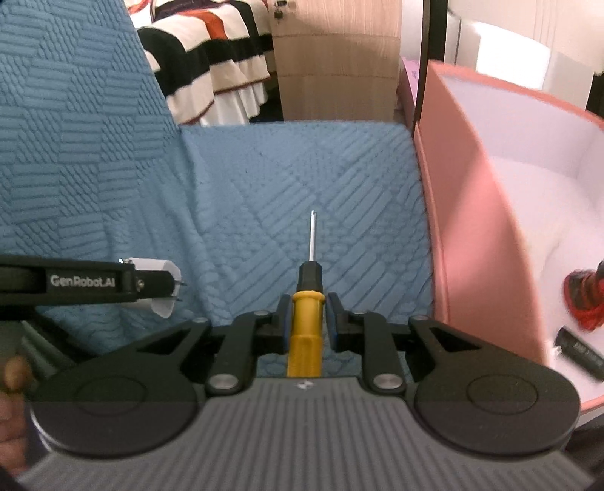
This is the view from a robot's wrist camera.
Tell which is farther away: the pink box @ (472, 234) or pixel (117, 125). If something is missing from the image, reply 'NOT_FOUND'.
pixel (117, 125)
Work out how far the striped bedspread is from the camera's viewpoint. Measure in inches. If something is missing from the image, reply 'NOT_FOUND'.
22.4
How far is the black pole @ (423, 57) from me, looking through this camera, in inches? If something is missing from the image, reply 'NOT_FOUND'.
10.9
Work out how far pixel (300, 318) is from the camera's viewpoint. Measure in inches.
4.8
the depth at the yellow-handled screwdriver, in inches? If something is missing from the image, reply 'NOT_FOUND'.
4.5
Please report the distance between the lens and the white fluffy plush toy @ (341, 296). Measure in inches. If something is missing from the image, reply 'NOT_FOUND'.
NOT_FOUND
